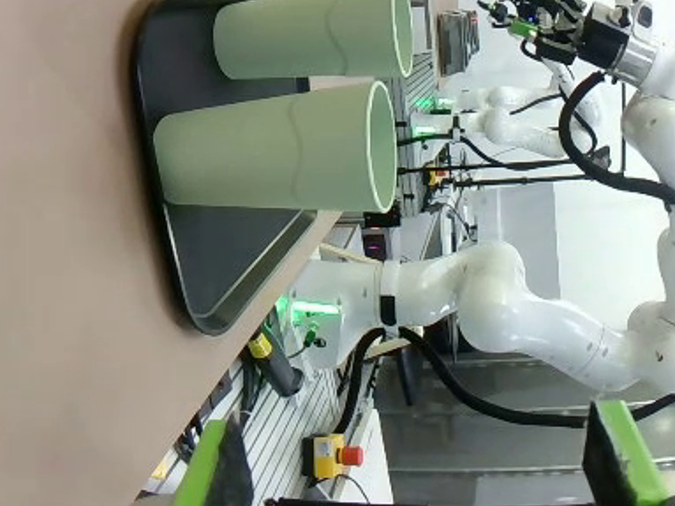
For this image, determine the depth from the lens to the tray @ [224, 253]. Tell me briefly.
The tray @ [224, 253] has a depth from the camera of 515mm.
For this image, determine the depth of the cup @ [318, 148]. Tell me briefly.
The cup @ [318, 148] has a depth from the camera of 378mm.
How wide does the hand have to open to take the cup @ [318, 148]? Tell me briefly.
For the cup @ [318, 148], the width is 69mm.
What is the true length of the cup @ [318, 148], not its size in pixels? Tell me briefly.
A ruler laid along the cup @ [318, 148] would read about 166mm.
